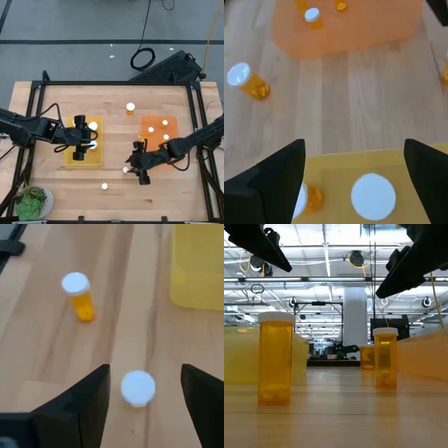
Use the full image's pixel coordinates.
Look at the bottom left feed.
Question: The white-capped amber plastic bottle at (139,389): how do the jaws need to move on all three axes to get there? In millimetres, please. Leave out the unit. Use signs: + is right and down and forward.
Answer: [-1, 35, 33]

